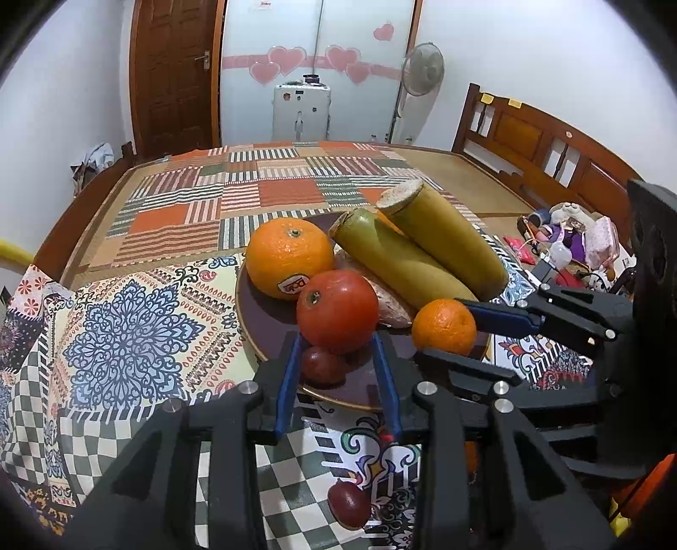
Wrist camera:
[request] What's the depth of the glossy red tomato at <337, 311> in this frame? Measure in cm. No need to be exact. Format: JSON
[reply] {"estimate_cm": 13}
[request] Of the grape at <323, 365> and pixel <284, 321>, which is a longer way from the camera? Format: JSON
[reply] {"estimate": "pixel <284, 321>"}
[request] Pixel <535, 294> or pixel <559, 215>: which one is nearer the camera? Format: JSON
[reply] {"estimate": "pixel <535, 294>"}
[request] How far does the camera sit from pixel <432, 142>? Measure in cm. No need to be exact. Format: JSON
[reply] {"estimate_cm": 172}
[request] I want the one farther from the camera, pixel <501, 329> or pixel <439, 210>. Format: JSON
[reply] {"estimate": "pixel <439, 210>"}
